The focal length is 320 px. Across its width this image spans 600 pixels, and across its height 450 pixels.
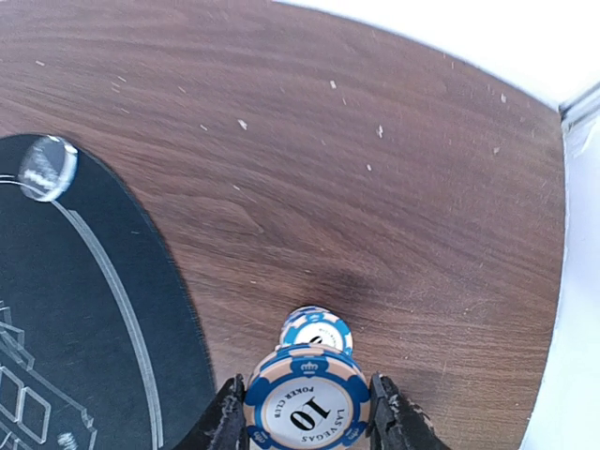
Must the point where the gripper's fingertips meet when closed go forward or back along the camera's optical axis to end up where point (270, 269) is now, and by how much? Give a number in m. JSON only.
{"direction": "forward", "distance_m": 0.130}

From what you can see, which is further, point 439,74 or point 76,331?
point 439,74

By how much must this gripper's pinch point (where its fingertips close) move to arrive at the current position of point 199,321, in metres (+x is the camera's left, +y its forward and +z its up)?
(0.076, 0.118, -0.015)

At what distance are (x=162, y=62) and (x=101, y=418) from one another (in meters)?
0.32

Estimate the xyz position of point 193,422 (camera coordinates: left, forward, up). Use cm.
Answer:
(8.1, 19.1, -14.5)

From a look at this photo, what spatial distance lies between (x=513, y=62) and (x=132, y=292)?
0.43 metres

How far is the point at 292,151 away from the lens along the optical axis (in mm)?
243

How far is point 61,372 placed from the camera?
0.612ft

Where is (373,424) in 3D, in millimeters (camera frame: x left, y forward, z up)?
(-22, 87, -65)

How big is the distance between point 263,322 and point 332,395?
135 mm

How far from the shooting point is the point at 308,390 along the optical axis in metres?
0.08

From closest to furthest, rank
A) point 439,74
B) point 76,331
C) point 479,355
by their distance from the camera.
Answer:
point 76,331, point 479,355, point 439,74

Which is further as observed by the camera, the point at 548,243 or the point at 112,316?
the point at 548,243

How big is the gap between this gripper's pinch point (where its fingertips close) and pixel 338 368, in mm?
16

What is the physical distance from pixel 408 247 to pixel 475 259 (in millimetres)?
63

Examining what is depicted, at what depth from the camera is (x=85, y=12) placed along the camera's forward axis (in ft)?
0.88

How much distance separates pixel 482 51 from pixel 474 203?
0.18 metres

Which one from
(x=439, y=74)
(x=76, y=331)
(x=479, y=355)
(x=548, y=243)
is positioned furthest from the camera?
(x=439, y=74)

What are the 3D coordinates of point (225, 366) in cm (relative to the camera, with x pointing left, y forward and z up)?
(5.6, 20.4, -10.1)

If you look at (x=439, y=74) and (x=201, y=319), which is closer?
(x=201, y=319)

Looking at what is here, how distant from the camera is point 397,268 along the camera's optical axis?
22.8 cm

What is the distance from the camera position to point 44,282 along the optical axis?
0.20 metres

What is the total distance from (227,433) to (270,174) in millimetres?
192

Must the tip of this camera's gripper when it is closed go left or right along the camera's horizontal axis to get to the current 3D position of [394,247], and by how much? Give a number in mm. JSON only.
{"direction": "right", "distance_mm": 65}

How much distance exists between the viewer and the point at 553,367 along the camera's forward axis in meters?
0.22

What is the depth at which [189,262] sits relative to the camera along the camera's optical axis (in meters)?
0.22

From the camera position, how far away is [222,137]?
241 millimetres
